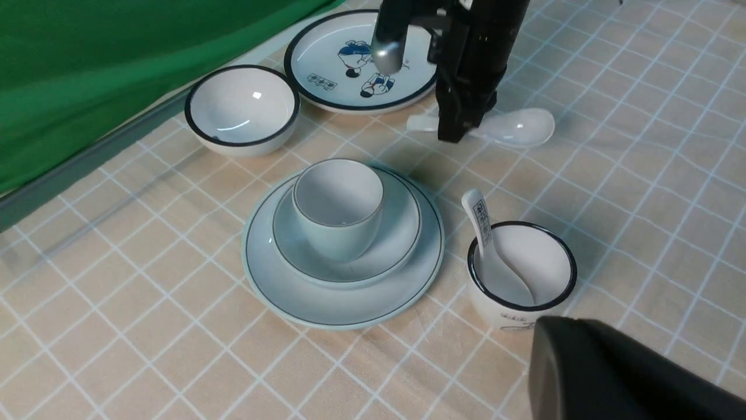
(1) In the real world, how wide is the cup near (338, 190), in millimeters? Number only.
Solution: 68
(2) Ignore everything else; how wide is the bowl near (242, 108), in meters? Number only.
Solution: 0.112
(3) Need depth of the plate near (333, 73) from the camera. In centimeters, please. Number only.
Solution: 63.0
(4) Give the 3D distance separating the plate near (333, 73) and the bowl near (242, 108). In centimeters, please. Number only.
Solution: 12.7
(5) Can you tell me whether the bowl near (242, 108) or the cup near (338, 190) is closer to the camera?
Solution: cup
